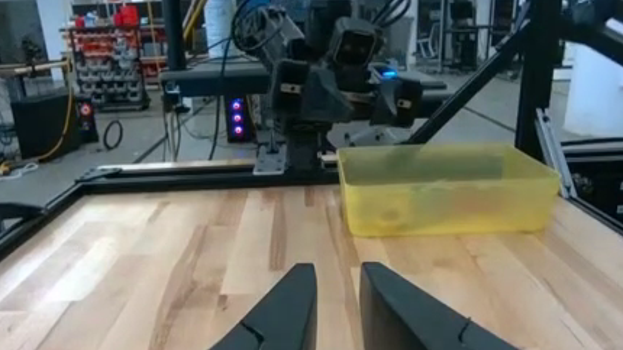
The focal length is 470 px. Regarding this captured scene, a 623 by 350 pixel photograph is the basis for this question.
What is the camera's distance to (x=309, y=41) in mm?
626

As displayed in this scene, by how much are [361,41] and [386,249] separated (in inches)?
9.65

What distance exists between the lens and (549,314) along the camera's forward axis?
40.1cm

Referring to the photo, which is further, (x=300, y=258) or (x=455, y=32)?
(x=455, y=32)

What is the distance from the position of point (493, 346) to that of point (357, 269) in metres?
0.430

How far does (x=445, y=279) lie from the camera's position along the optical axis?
46.3 cm

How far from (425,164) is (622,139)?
1.371ft

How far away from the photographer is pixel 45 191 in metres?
3.566

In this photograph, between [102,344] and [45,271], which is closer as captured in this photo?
[102,344]

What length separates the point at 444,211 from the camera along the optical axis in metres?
0.553

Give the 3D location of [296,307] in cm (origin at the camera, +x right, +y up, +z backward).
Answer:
(-0.3, -2.3, -7.9)

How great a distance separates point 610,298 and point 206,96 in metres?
1.018

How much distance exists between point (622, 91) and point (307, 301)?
15.390ft

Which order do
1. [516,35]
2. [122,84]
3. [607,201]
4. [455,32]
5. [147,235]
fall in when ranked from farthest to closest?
1. [122,84]
2. [455,32]
3. [607,201]
4. [516,35]
5. [147,235]

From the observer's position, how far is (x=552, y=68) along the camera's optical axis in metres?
0.716

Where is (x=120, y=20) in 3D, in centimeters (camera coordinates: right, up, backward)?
(-202.4, 163.4, -498.3)

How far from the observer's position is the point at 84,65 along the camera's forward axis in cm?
509.5

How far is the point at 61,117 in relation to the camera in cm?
453.2

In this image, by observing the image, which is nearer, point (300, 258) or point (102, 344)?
point (102, 344)

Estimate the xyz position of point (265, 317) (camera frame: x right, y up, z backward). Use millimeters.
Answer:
(-7, -23, -75)

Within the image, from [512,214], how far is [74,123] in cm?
490.4

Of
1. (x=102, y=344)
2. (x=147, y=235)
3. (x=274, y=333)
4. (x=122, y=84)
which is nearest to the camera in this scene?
(x=274, y=333)

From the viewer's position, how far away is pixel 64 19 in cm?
496.5
